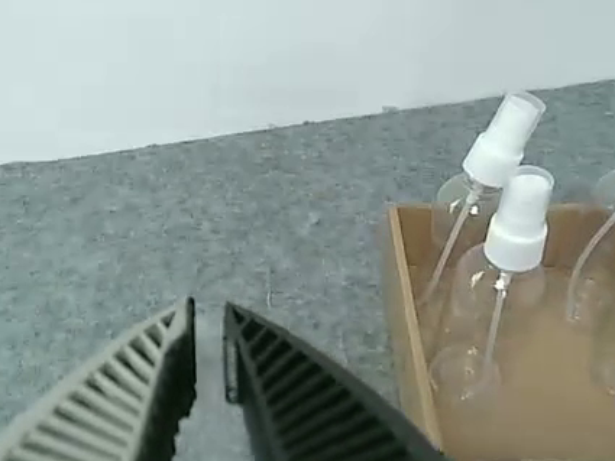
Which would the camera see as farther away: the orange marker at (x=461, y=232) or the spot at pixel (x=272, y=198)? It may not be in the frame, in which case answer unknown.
unknown
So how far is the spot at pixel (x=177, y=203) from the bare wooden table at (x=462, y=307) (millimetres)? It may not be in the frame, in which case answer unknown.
unknown
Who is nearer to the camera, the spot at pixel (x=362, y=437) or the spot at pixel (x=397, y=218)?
the spot at pixel (x=362, y=437)
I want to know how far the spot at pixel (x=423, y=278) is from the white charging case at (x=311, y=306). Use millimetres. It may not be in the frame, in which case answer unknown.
unknown
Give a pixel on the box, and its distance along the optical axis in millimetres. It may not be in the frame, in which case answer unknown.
(x=403, y=315), 338 millimetres
